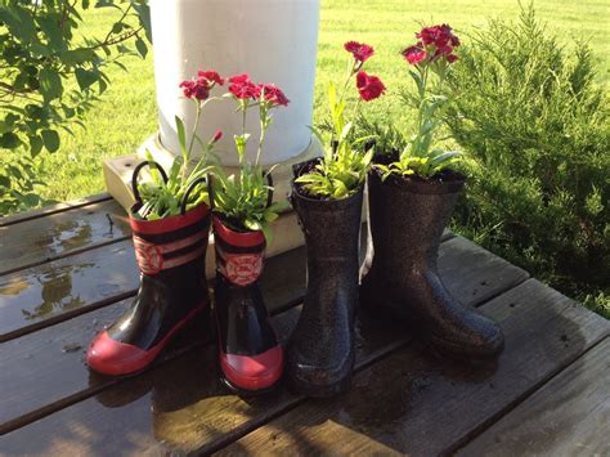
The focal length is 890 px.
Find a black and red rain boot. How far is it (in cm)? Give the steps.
Pixel: (158, 292)
Edges: (120, 372), (200, 205)
Size in the image = sqrt((200 - 120)^2 + (372 - 205)^2) = 185 px
Actual size ≈ 21.7 cm
Depth = focal length * actual size / size in the image = 890 * 21.7 / 185 = 104.4 cm
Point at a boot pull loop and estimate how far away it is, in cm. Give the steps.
Pixel: (138, 173)
Edges: (133, 191), (157, 164)
Size in the image = sqrt((157 - 133)^2 + (191 - 164)^2) = 36 px
Actual size ≈ 4.3 cm
Depth = focal length * actual size / size in the image = 890 * 4.3 / 36 = 106.3 cm
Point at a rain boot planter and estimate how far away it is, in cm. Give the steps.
Pixel: (331, 242)
Edges: (315, 394), (351, 41)
Size in the image = sqrt((351 - 315)^2 + (394 - 41)^2) = 355 px
Actual size ≈ 40.7 cm
Depth = focal length * actual size / size in the image = 890 * 40.7 / 355 = 102.0 cm
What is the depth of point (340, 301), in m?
1.053
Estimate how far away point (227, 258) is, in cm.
103.0
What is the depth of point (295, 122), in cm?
130.2
